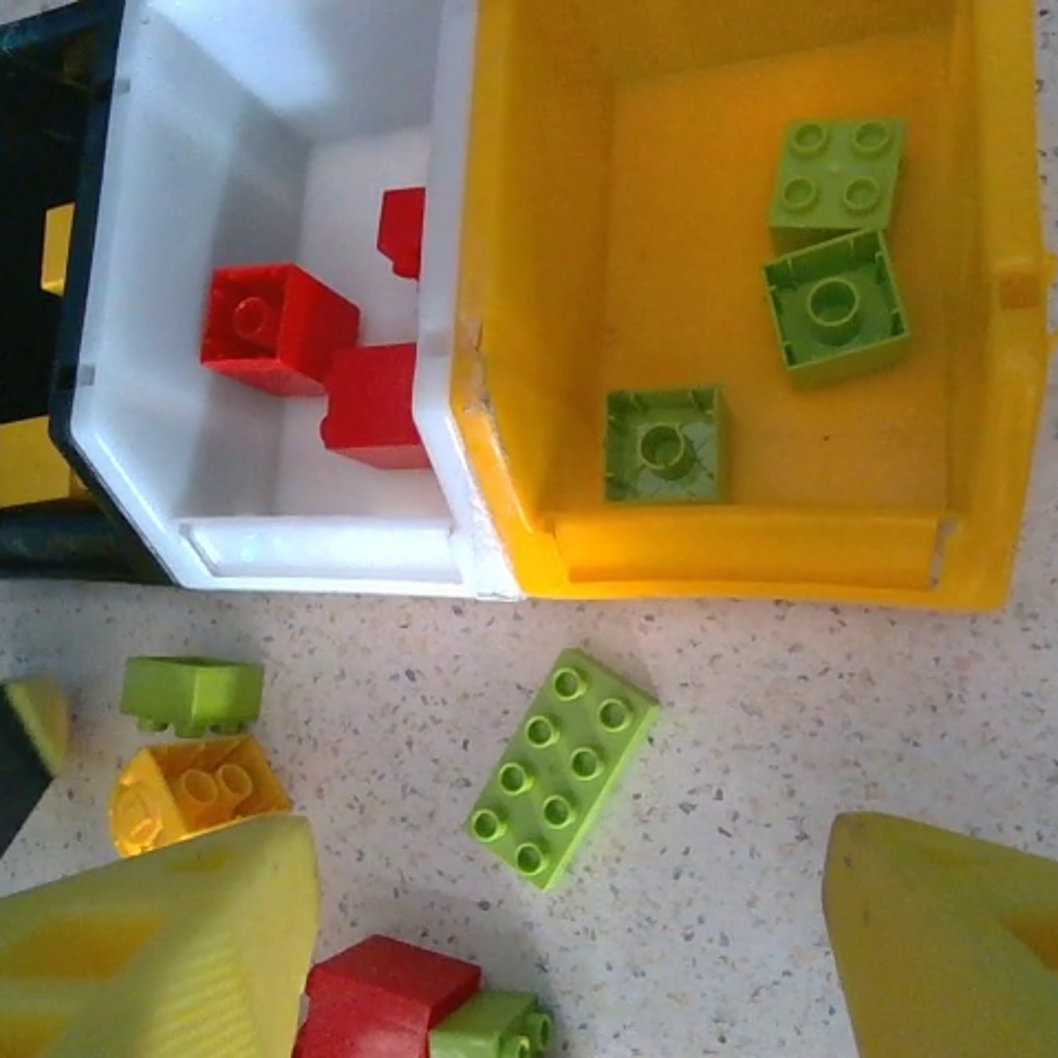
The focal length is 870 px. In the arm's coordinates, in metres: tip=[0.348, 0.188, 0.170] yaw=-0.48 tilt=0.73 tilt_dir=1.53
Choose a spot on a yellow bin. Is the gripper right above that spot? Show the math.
Yellow bin: at (629, 120)
Going straight down, the gripper lands at: (769, 762)
Error right in the image ≈ -0.031 m
Error up in the image ≈ 0.201 m
Image right, in the arm's axes = (cos(yaw), sin(yaw)) = (cos(-0.48), sin(-0.48)) = (0.887, -0.462)
Image up, in the arm's axes = (-sin(yaw), cos(yaw)) = (0.462, 0.887)
Move = error right × image right + error up × image up = -0.031 × (0.887, -0.462) + 0.201 × (0.462, 0.887) = (0.065, 0.193) m
New position = tip + move = (0.348, 0.188) + (0.065, 0.193) = (0.413, 0.381) m
Length of the move = √(0.065² + 0.193²) = 0.204 m
Lined up (within 0.02 m)? 0.204 ≥ 0.02, so no
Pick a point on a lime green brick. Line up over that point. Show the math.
Lime green brick: at (197, 695)
Going straight down, the gripper lands at: (769, 762)
Error right in the image ≈ -0.173 m
Error up in the image ≈ 0.020 m
Image right, in the arm's axes = (cos(yaw), sin(yaw)) = (cos(-0.48), sin(-0.48)) = (0.887, -0.462)
Image up, in the arm's axes = (-sin(yaw), cos(yaw)) = (0.462, 0.887)
Move = error right × image right + error up × image up = -0.173 × (0.887, -0.462) + 0.020 × (0.462, 0.887) = (-0.144, 0.098) m
New position = tip + move = (0.348, 0.188) + (-0.144, 0.098) = (0.204, 0.286) m
Length of the move = √((-0.144)² + 0.098²) = 0.174 m
Lined up already (within 0.02 m)? 0.174 ≥ 0.02, so no
